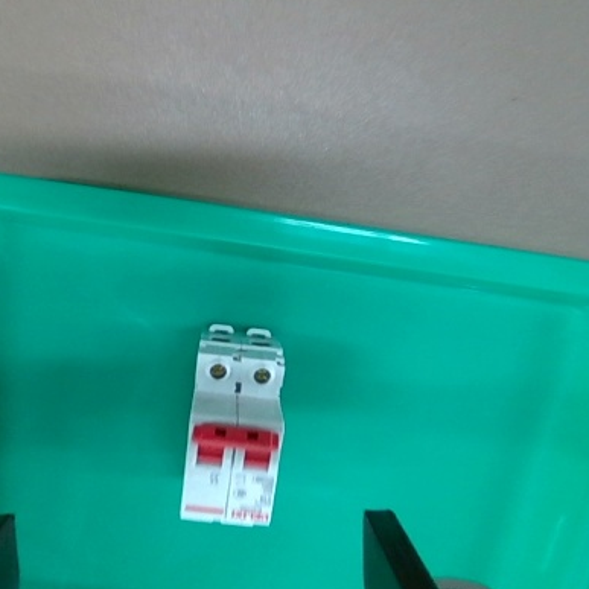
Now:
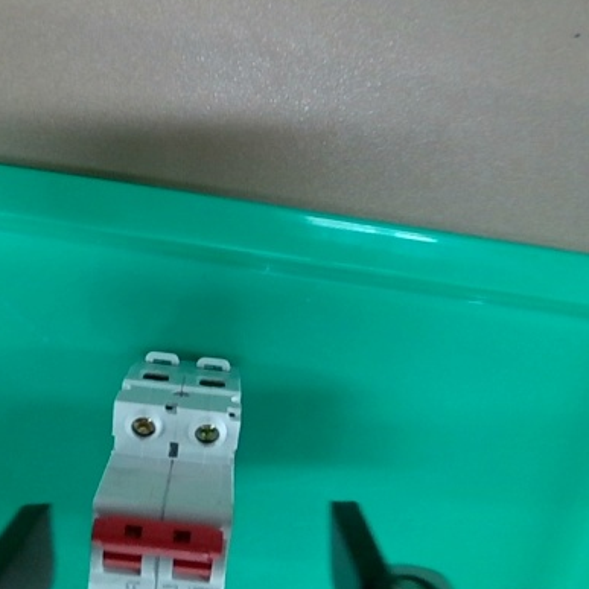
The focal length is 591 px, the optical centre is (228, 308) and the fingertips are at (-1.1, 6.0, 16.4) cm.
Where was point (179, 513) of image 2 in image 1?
[249, 422]
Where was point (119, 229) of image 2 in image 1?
[199, 234]
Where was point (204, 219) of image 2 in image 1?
[259, 228]
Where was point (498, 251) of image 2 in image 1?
[463, 249]
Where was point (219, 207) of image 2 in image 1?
[267, 219]
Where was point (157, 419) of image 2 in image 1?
[227, 365]
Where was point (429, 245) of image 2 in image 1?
[417, 246]
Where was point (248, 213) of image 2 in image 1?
[287, 223]
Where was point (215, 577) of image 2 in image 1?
[271, 469]
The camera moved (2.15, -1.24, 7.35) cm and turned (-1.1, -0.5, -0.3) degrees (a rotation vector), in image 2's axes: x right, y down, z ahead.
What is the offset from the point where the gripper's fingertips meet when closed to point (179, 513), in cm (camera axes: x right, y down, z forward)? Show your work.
In image 1: (249, 422)
Lens distortion: small
With the camera's turn undone = (249, 422) rotated by (1.1, 0.5, 0.3) degrees = (254, 410)
Parallax in y = 410 - 513 = -103 px
Pixels from centre = 410 - 308 = 102 px
Depth = (focal length * move down - pixels from centre * move ahead) / parallax = (591 * (-1.24) - 102 * 7.35) / (-103) = (-732.84 - 749.7) / (-103) = -1482.54 / (-103) = 14.4 cm
Right of the camera = (x - centre x) * depth / focal length = (179 - 228) * 14.4 / 591 = -1.2 cm
Down from the camera = (y - centre y) * depth / focal length = (513 - 308) * 14.4 / 591 = 5.0 cm
From the fingertips = (right, down, depth) - fingertips = (-1.2, 5.0, 14.4) - (-1.1, 6.0, 16.4) = (-0.1, -1.0, -2.0) cm
Between the fingers? maybe
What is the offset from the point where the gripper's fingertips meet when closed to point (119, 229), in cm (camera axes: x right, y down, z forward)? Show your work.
In image 1: (199, 234)
Lens distortion: small
With the camera's turn undone = (199, 234) rotated by (1.1, 0.5, 0.3) degrees = (205, 222)
Parallax in x = 205 - 119 = 86 px
Pixels from centre = 205 - 228 = -23 px
Depth = (focal length * move right - pixels from centre * move ahead) / parallax = (591 * 2.15 - (-23) * 7.35) / 86 = (1270.65 - (-169.05)) / 86 = 1439.7 / 86 = 16.7 cm
Right of the camera = (x - centre x) * depth / focal length = (119 - 228) * 16.7 / 591 = -3.1 cm
Down from the camera = (y - centre y) * depth / focal length = (229 - 308) * 16.7 / 591 = -2.2 cm
From the fingertips = (right, down, depth) - fingertips = (-3.1, -2.2, 16.7) - (-1.1, 6.0, 16.4) = (-2.0, -8.2, 0.3) cm
Between the fingers? no
